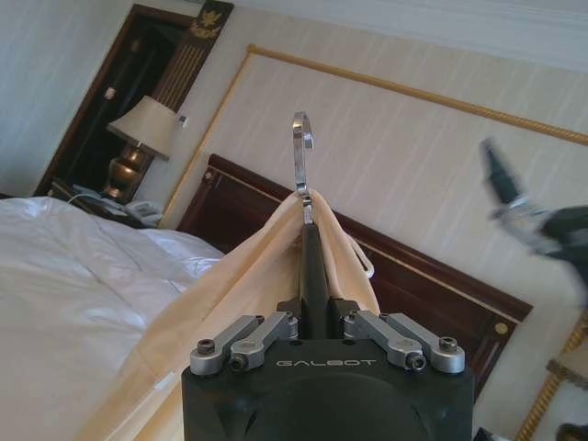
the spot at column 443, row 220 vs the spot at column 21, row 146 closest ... spot at column 443, row 220
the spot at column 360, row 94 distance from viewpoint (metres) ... 2.15
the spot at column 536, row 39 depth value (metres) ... 1.82
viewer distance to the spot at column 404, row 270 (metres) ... 1.76
